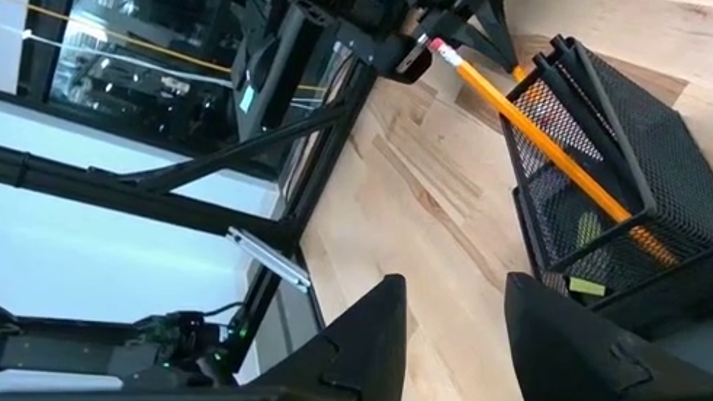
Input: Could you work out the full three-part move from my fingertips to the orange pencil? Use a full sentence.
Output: For the jaws to reach the orange pencil, they need to travel 2.3 centimeters to the right, 3.1 centimeters up and 16.0 centimeters forward.
